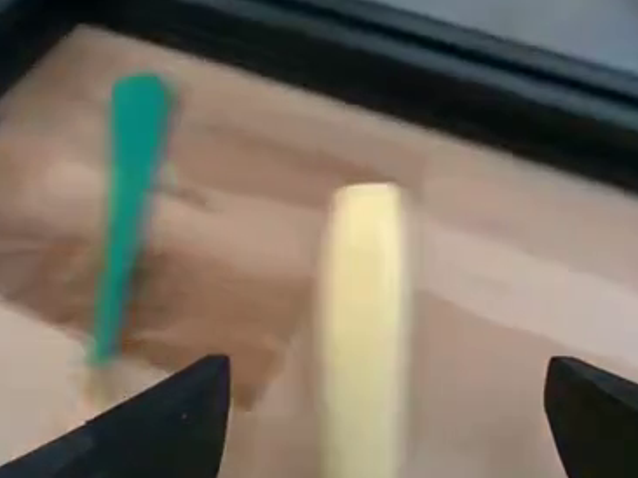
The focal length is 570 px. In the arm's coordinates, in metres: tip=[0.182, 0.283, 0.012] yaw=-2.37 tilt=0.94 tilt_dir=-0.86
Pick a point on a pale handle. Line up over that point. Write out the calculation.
Pale handle: at (359, 367)
Where the gripper would land: (366, 404)
Error right in the picture ≈ -0.001 m
Error up in the picture ≈ 0.009 m
Picture right, in the arm's axes = (cos(yaw), sin(yaw)) = (cos(-2.37), sin(-2.37)) = (-0.717, -0.697)
Picture up, in the arm's axes = (-sin(yaw), cos(yaw)) = (0.697, -0.717)
Move = error right × picture right + error up × picture up = -0.001 × (-0.717, -0.697) + 0.009 × (0.697, -0.717) = (0.007, -0.006) m
Target = tip + move = (0.182, 0.283) + (0.007, -0.006) = (0.189, 0.277) m
Distance to move = √(0.007² + (-0.006)²) = 0.009 m
Already lined up (within 0.02 m)? 0.009 < 0.02, so yes
